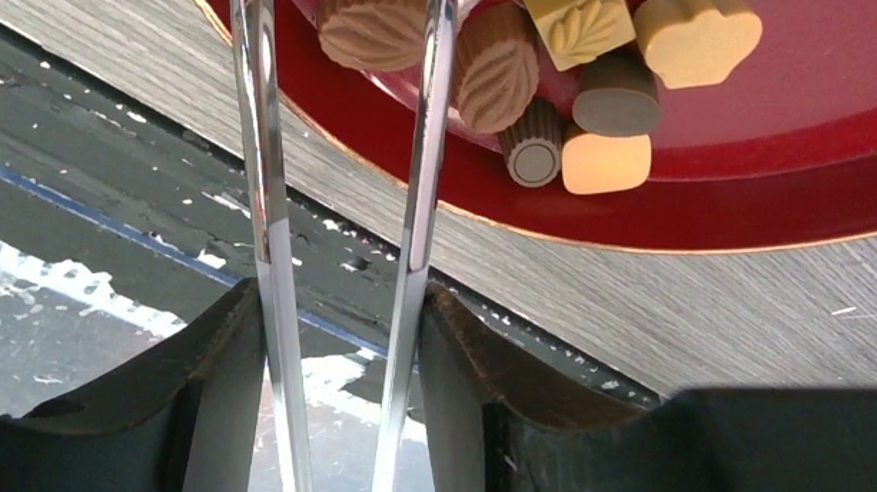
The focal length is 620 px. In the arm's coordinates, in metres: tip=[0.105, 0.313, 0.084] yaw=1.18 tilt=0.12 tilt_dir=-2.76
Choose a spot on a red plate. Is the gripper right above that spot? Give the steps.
Red plate: at (811, 152)
Spot straight below the gripper: (355, 159)
Gap right in the picture ≈ 0.147 m
Gap up in the picture ≈ -0.007 m
Picture right, in the arm's axes = (cos(yaw), sin(yaw)) = (cos(1.18), sin(1.18)) = (0.381, 0.925)
Picture up, in the arm's axes = (-sin(yaw), cos(yaw)) = (-0.925, 0.381)
Move = gap right · picture right + gap up · picture up = 0.147 · (0.381, 0.925) + (-0.007) · (-0.925, 0.381) = (0.062, 0.133) m
Target = tip + move = (0.105, 0.313) + (0.062, 0.133) = (0.167, 0.446) m
Length of the move = √(0.062² + 0.133²) = 0.147 m
Lined up (within 0.02 m)? 0.147 ≥ 0.02, so no
